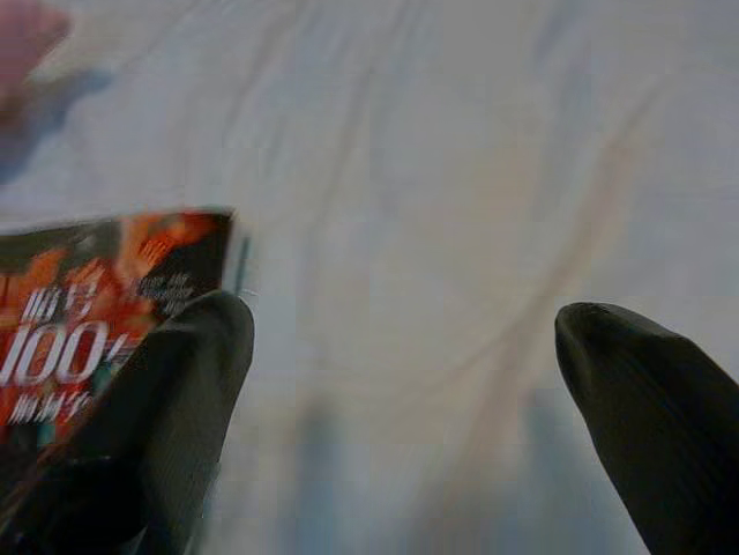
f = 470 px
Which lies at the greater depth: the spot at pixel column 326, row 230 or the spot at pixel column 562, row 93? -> The spot at pixel column 562, row 93 sits farther back.
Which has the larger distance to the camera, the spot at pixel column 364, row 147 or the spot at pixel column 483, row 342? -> It's the spot at pixel column 364, row 147.
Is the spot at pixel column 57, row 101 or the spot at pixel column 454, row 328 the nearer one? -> The spot at pixel column 454, row 328 is nearer the lens.
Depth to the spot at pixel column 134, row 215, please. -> It's 0.242 meters away.
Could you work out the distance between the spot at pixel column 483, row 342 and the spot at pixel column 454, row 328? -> I get 0.013 meters.
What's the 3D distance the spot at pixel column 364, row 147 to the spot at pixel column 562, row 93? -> That's roughly 0.121 meters.
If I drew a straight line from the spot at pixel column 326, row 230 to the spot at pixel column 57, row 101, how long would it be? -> About 0.239 meters apart.
